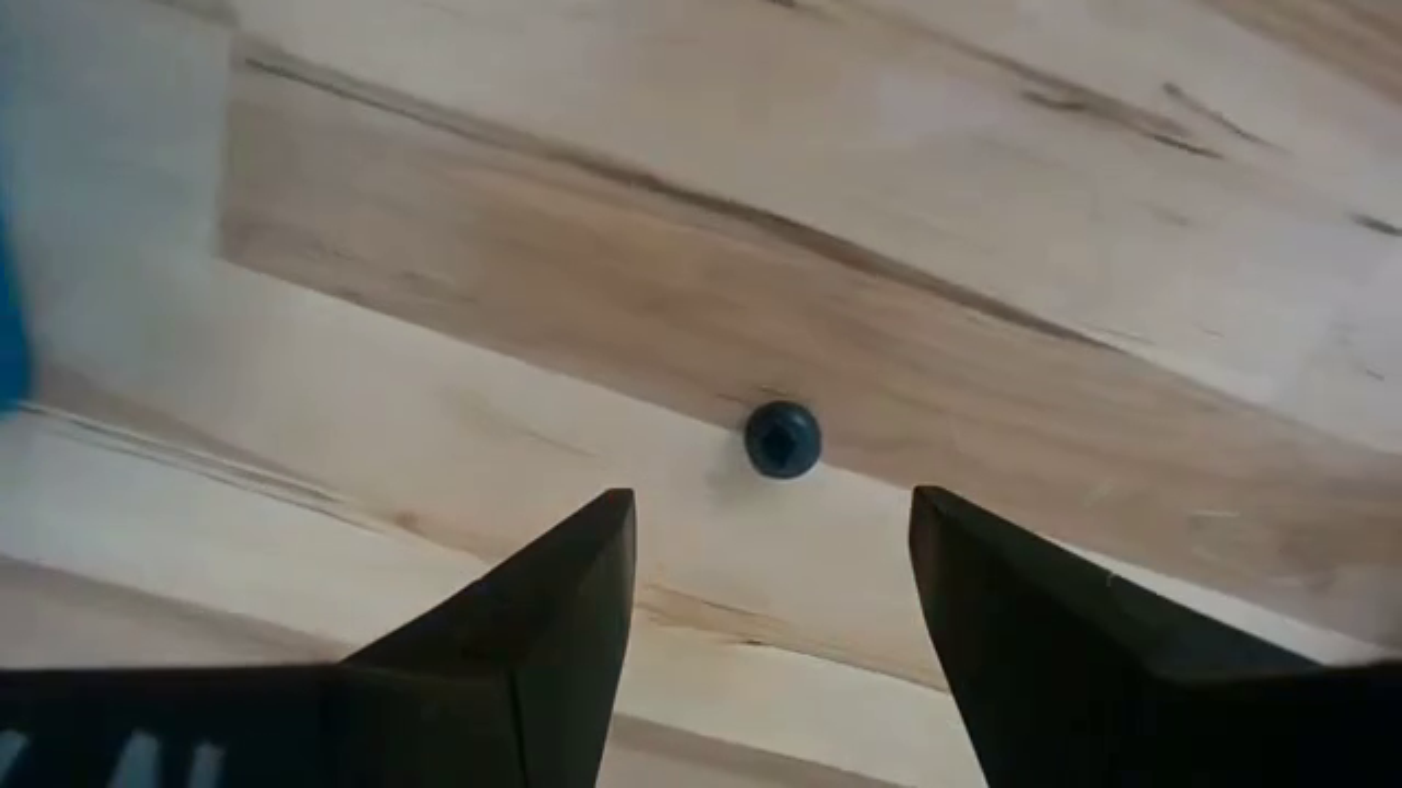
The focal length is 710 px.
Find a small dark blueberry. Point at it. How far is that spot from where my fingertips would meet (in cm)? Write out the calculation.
Where the fingertips would meet: pixel (783, 515), depth ≈ 10.9 cm
Small dark blueberry: pixel (783, 438), depth ≈ 14.2 cm
Ahead = object depth - fingertip depth = 14.2 - 10.9 = 3.3 cm
Right of the fingertips ≈ 0.3 cm
Down from the fingertips ≈ -1.0 cm
Total distance = √(ahead² + right² + down²) = √(3.3² + 0.3² + (-1.0)²) = 3.5 cm
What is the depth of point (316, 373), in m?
0.140
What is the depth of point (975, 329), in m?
0.140
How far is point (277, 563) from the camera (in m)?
0.160
